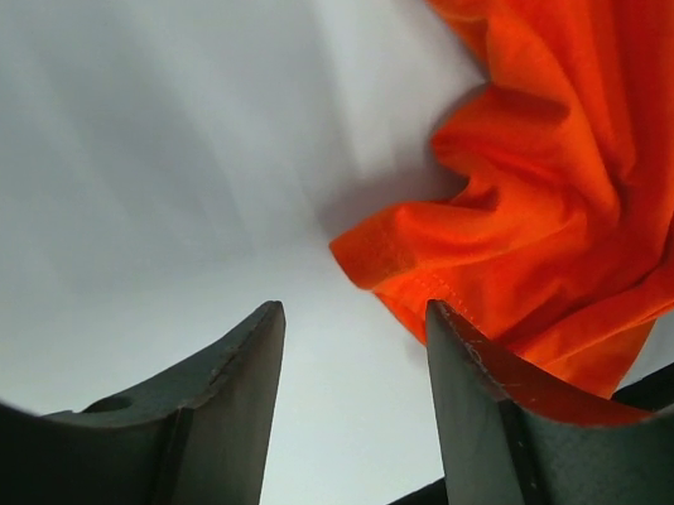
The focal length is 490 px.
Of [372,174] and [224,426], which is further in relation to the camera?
[372,174]

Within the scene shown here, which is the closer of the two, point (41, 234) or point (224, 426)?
point (224, 426)

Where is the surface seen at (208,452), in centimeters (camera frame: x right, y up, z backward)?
(-2.0, -3.2, -7.8)

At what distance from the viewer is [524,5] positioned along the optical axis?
147 mm

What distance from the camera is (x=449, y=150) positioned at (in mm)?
164

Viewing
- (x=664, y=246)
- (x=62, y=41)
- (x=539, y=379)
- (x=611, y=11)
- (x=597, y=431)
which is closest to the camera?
(x=597, y=431)

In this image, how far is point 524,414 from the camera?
0.066 metres

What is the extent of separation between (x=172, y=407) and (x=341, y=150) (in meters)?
0.105

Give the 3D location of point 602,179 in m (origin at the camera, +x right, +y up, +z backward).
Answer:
(0.094, 0.026, -0.169)

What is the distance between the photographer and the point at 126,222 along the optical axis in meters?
0.150

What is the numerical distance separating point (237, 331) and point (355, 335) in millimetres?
82

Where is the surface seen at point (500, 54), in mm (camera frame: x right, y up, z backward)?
(46, 56, -136)

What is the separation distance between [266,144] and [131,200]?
1.71 inches

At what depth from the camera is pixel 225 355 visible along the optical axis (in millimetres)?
102

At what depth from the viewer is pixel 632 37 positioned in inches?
5.99

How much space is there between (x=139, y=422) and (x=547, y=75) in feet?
0.444

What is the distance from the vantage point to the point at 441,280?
0.579ft

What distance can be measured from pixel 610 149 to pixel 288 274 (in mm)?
123

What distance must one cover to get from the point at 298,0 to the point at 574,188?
0.371 ft

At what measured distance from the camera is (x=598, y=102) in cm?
16.3

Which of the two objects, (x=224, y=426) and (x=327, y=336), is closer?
(x=224, y=426)

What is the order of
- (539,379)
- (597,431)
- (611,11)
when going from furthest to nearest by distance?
(611,11) → (539,379) → (597,431)

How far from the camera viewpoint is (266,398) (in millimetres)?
124
